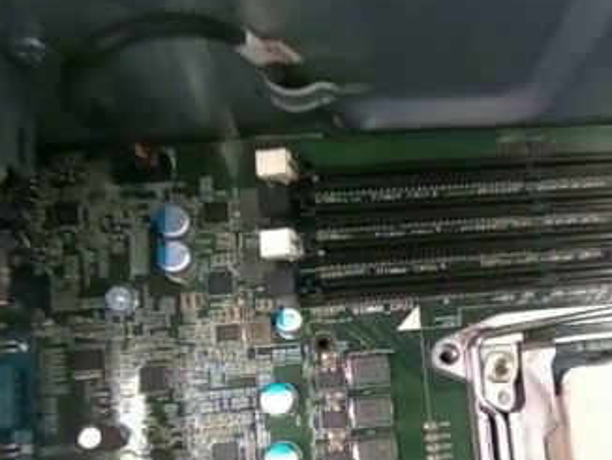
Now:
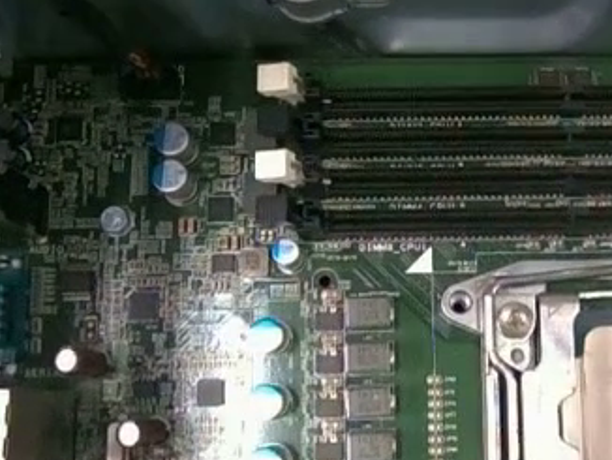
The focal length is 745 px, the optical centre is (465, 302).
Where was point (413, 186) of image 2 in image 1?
[398, 252]
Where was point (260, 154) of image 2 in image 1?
[264, 234]
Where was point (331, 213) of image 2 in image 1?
[326, 281]
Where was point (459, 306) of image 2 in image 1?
[446, 358]
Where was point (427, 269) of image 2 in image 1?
[415, 326]
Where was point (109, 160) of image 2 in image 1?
[108, 242]
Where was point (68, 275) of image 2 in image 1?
[76, 354]
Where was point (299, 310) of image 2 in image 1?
[302, 372]
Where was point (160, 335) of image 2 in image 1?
[171, 405]
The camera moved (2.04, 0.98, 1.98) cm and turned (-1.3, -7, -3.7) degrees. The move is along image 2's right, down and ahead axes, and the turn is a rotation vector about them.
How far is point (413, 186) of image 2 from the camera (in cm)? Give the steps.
Same point in image 1: (398, 252)
Lens distortion: small
Without the rotation = (398, 252) rotated by (1.3, 7, 3.7) degrees = (493, 234)
Parallax in x = 493 − 413 = 80 px
Pixels from centre = 493 − 465 = 28 px
Depth = (focal length × move right − pixels from centre × move ahead) ÷ parallax = (745 × 2.04 − 28 × 1.98) ÷ 80 = (1519.8 − 55.44) ÷ 80 = 1464.36 ÷ 80 = 18.3 cm
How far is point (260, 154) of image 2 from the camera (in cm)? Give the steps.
Same point in image 1: (264, 234)
Lens distortion: small
Without the rotation = (264, 234) rotated by (1.3, 7, 3.7) degrees = (364, 209)
Parallax in x = 364 − 260 = 104 px
Pixels from centre = 364 − 465 = -101 px
Depth = (focal length × move right − pixels from centre × move ahead) ÷ parallax = (745 × 2.04 − (-101) × 1.98) ÷ 104 = (1519.8 − (-199.98)) ÷ 104 = 1719.78 ÷ 104 = 16.5 cm
